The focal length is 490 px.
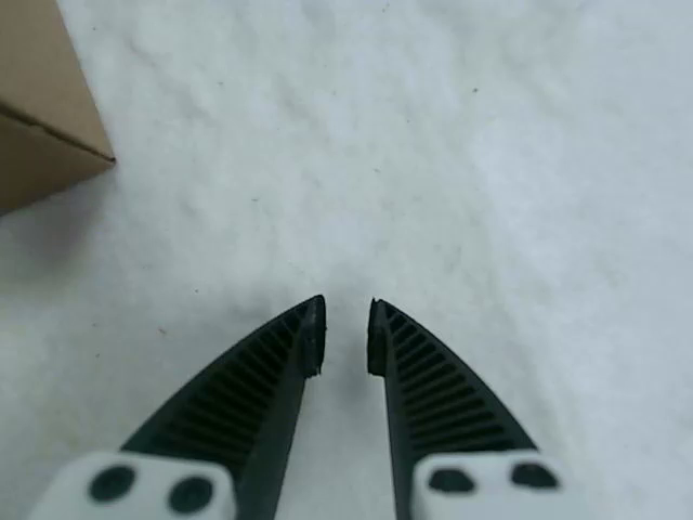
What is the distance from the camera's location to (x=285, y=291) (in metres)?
0.153

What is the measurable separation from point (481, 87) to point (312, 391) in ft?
0.358

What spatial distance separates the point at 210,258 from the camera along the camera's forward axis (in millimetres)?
156

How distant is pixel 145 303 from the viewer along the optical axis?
0.512 ft

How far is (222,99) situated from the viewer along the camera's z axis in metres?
0.160

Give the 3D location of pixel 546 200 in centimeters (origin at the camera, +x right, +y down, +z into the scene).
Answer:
(5.9, -1.8, 15.1)

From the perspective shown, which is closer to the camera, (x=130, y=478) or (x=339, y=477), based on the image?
(x=130, y=478)

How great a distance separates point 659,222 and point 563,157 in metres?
0.035

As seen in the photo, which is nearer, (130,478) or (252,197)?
(130,478)

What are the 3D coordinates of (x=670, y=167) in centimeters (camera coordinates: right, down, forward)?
(9.7, -2.9, 15.0)

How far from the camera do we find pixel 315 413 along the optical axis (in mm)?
150

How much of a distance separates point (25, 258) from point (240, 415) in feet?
0.371

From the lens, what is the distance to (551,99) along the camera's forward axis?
0.154m

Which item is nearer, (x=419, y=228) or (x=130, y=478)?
(x=130, y=478)

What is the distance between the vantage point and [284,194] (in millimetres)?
156

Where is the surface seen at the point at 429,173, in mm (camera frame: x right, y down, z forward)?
(23, -27, 153)

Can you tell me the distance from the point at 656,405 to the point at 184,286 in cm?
14.8

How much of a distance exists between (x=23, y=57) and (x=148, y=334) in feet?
0.273

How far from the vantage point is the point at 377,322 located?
125 mm

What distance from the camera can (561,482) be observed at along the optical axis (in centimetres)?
7.0

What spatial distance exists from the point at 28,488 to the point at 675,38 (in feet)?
0.815
